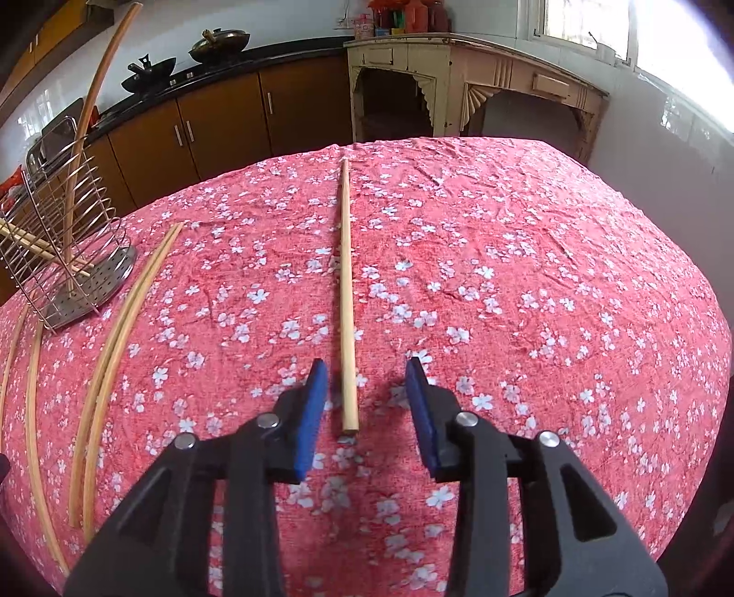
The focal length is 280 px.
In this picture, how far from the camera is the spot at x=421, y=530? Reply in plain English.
Its depth is about 81 mm.
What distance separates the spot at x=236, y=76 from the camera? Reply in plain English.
I'd estimate 796 mm.
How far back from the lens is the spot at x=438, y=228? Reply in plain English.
Depth: 200 mm.
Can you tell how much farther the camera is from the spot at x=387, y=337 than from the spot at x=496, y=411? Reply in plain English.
27 mm behind.
